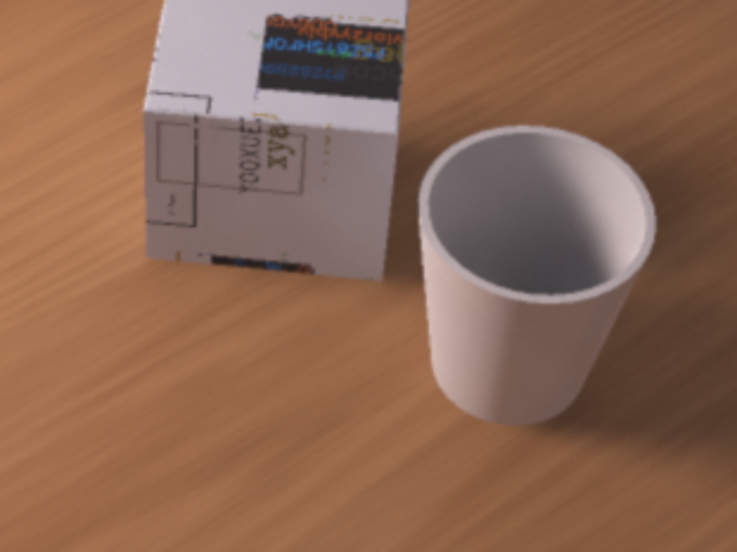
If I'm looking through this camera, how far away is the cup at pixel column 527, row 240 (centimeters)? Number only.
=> 74.7
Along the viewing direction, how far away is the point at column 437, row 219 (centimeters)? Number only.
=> 71.4
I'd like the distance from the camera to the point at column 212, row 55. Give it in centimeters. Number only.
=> 73.2
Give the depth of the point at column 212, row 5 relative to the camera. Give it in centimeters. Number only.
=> 74.7
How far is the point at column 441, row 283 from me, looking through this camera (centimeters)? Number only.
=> 69.0
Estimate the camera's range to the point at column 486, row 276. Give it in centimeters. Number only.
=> 75.7
